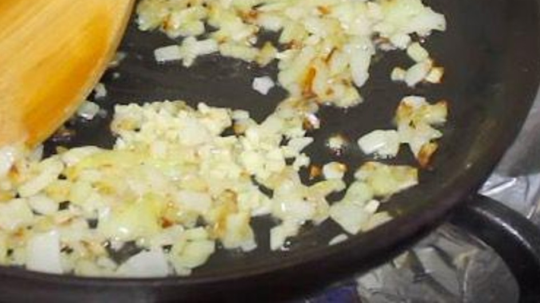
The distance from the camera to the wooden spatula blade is 60.0 centimeters.
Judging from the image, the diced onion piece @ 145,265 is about 1.4 centimeters long.
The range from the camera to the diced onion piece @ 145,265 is 54.8 centimeters.
